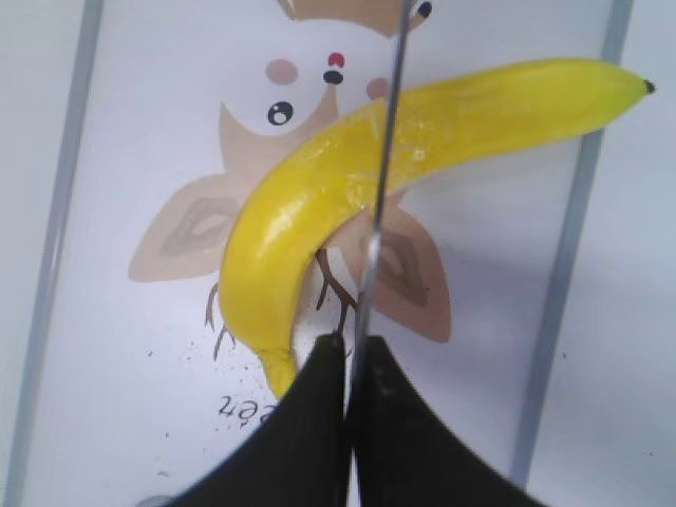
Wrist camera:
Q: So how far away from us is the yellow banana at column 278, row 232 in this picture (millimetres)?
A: Depth: 188 mm.
